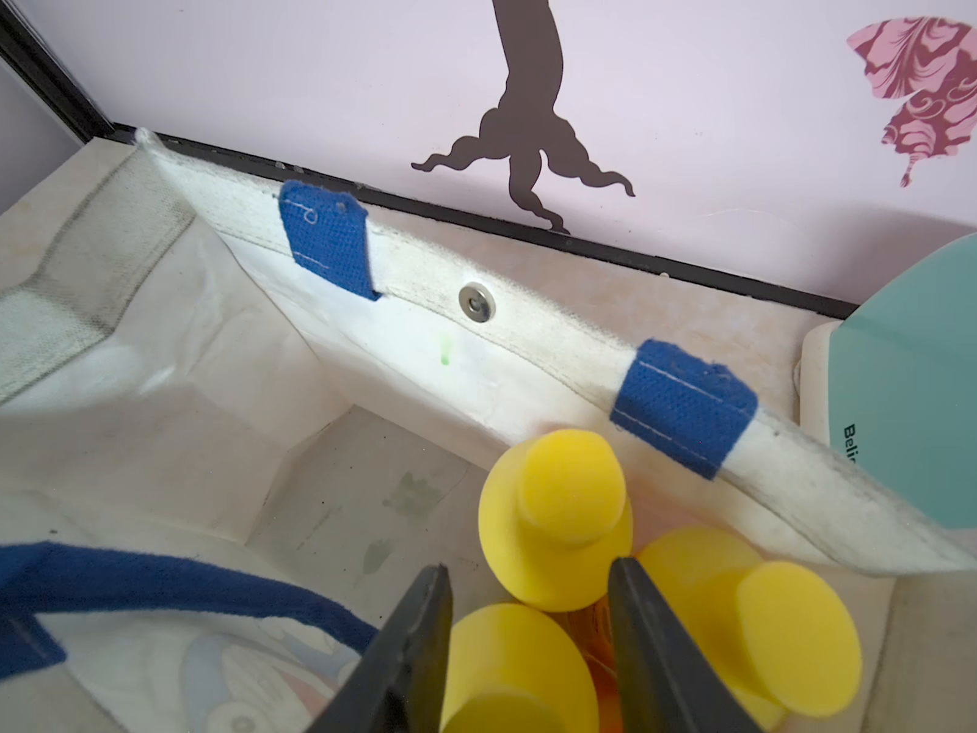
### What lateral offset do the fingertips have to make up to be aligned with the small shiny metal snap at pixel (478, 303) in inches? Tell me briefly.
Something like 0.8 inches left.

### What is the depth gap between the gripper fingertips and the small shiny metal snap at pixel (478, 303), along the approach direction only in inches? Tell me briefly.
Around 3.2 inches to go.

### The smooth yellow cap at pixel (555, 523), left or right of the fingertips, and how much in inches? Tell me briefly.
Around 0.2 inches right.

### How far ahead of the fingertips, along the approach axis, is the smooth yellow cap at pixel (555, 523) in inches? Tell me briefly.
Around 0.5 inches forward.

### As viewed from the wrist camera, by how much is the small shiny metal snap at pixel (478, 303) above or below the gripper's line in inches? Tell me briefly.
Around 1.4 inches up, I think.

